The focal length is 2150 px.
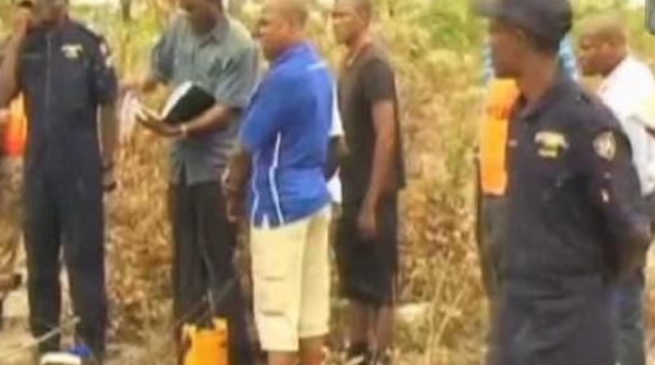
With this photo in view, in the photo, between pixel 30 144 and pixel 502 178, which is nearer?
pixel 502 178

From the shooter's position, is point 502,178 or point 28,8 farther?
point 28,8

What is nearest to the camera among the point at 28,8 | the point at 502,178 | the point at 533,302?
the point at 533,302

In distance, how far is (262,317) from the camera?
6489mm

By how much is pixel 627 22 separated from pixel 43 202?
2.07m

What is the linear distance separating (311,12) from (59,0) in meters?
0.86

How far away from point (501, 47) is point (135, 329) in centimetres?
323

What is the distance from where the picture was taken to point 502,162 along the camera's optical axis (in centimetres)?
592

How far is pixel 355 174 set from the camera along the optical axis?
706 cm

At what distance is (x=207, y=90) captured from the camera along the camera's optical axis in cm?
708

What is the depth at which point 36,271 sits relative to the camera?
742 cm

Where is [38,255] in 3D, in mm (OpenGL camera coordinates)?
(-994, -253, -7404)

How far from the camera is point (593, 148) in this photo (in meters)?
4.65

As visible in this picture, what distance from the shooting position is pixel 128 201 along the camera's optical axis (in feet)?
25.2

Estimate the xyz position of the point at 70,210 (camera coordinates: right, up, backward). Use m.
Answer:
(-0.87, -0.09, -7.31)

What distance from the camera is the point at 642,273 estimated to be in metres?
5.97

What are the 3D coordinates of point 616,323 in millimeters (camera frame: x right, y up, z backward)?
(665, -325, -4935)

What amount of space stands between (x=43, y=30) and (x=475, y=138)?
5.23ft

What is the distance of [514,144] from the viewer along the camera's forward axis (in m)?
4.73

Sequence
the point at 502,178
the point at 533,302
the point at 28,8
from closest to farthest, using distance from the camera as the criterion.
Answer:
the point at 533,302 < the point at 502,178 < the point at 28,8

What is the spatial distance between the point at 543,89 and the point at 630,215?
0.34 metres

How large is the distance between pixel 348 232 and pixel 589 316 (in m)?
2.49

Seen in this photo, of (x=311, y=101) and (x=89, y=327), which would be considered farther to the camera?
(x=89, y=327)
